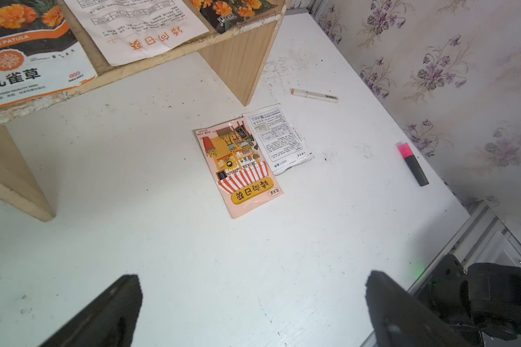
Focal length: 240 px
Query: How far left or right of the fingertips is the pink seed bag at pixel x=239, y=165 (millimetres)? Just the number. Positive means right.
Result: -30
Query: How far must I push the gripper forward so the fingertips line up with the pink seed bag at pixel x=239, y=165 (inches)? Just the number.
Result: 13.2
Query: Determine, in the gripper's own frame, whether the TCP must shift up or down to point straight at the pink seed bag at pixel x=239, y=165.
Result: down
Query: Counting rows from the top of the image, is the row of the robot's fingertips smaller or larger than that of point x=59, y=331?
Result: smaller
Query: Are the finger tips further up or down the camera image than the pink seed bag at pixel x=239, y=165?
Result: down
